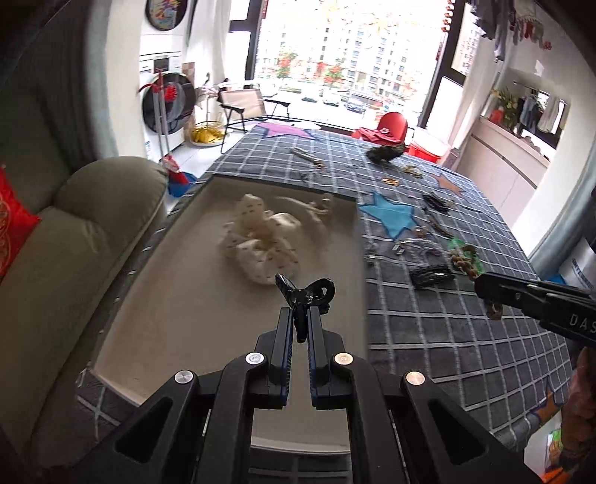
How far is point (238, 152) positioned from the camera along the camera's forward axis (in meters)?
0.443

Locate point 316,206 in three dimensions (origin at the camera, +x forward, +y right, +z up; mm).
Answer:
(294, 21, 63)

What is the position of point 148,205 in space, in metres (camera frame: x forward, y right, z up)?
(0.443, -0.354, 0.115)

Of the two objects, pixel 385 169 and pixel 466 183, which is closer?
pixel 385 169

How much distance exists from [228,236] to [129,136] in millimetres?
1020

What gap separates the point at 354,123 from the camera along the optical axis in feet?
6.525

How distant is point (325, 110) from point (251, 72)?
2.685 ft

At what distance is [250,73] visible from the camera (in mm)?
1627

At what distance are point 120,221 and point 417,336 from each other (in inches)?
22.28

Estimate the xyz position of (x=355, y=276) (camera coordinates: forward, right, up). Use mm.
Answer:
(247, 60, -24)

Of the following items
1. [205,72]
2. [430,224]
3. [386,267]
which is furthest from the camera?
[205,72]

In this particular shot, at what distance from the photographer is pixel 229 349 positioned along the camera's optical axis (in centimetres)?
17.6

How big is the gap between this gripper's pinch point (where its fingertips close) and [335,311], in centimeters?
9.6

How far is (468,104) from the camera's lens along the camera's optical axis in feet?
4.592

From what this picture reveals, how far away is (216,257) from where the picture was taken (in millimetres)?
240

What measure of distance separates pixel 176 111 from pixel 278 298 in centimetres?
186.5

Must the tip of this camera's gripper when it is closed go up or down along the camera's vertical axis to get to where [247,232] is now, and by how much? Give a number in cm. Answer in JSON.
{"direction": "up", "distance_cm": 5.8}

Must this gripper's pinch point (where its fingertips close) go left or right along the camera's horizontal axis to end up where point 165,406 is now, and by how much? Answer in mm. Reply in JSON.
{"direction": "left", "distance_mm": 44}

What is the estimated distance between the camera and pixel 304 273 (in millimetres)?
245

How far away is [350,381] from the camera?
0.071 m

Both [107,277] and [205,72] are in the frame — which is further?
[205,72]

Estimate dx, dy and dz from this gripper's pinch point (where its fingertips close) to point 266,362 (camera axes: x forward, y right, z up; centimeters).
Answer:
(-5.3, -1.2, -0.5)

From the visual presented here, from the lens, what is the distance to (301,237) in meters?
0.281

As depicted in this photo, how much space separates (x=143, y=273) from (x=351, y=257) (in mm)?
230

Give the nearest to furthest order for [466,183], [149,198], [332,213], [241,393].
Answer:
[241,393] → [332,213] → [149,198] → [466,183]

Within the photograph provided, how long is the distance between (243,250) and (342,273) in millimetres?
111

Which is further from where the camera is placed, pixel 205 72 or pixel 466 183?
pixel 205 72
